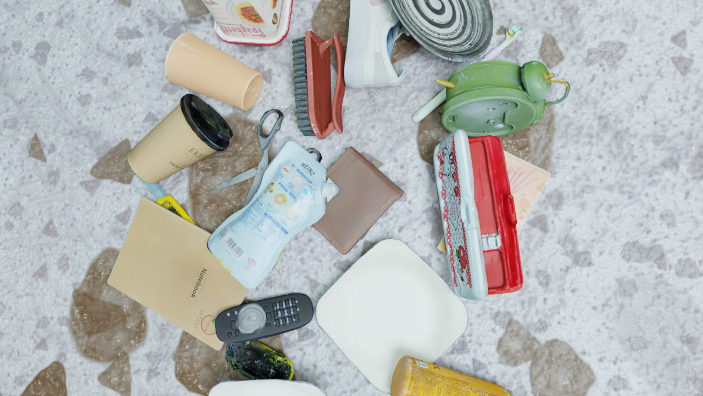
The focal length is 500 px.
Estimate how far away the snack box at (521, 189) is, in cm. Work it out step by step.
Endpoints: (514, 155), (445, 251)
Physical size ≈ 15.7 cm
Apparent size = √((514 − 445)² + (251 − 155)²) = 118 px
Distance = focal length × physical size ÷ apparent size = 500 × 15.7 ÷ 118 = 66.5 cm
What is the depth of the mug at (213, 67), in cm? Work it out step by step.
Endpoints: (168, 51), (256, 101)
Physical size ≈ 14.7 cm
Apparent size = √((256 − 168)² + (101 − 51)²) = 101 px
Distance = focal length × physical size ÷ apparent size = 500 × 14.7 ÷ 101 = 72.8 cm
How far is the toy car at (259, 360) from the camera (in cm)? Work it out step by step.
Endpoints: (225, 359), (290, 361)
Physical size ≈ 9.1 cm
Apparent size = √((290 − 225)² + (361 − 359)²) = 65 px
Distance = focal length × physical size ÷ apparent size = 500 × 9.1 ÷ 65 = 70.0 cm
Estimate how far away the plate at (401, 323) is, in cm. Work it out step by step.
Endpoints: (348, 269), (434, 362)
Physical size ≈ 16.9 cm
Apparent size = √((434 − 348)² + (362 − 269)²) = 127 px
Distance = focal length × physical size ÷ apparent size = 500 × 16.9 ÷ 127 = 66.5 cm
